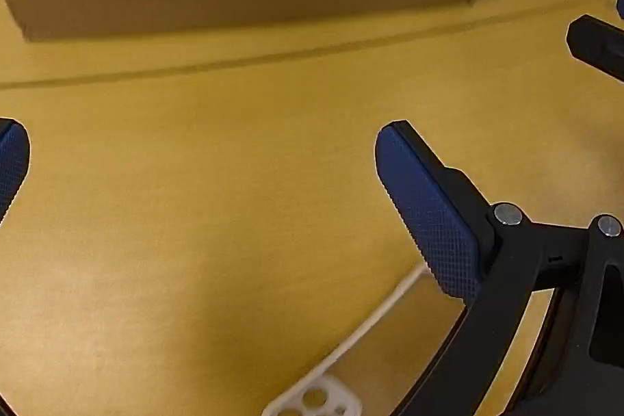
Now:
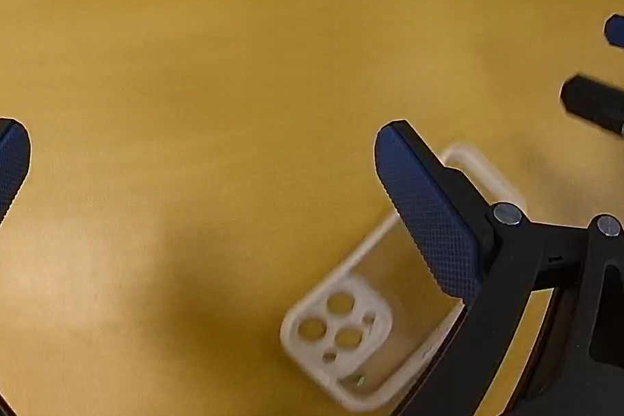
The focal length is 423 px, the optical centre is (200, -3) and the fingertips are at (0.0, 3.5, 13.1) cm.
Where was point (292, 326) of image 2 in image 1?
[270, 415]
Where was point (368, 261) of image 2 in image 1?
[344, 359]
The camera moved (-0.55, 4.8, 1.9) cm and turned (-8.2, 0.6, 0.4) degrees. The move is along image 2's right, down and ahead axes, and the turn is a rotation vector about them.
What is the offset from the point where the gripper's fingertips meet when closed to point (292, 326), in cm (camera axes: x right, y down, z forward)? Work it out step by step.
Match in image 1: (270, 415)
Lens distortion: too large to triangulate
Estimated depth ≈ 15.3 cm
Right of the camera ≈ 4.4 cm
Down from the camera ≈ 15.7 cm
From the fingertips = (right, down, depth) − fingertips = (4.4, 15.7, 15.3) − (0.0, 3.5, 13.1) = (4.4, 12.2, 2.2) cm
Between the fingers? no
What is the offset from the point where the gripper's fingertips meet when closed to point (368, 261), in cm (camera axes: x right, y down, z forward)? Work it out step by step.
Match in image 1: (344, 359)
Lens distortion: too large to triangulate
Estimated depth ≈ 17.1 cm
Right of the camera ≈ 8.5 cm
Down from the camera ≈ 13.3 cm
From the fingertips = (right, down, depth) − fingertips = (8.5, 13.3, 17.1) − (0.0, 3.5, 13.1) = (8.5, 9.8, 4.0) cm
Between the fingers? no
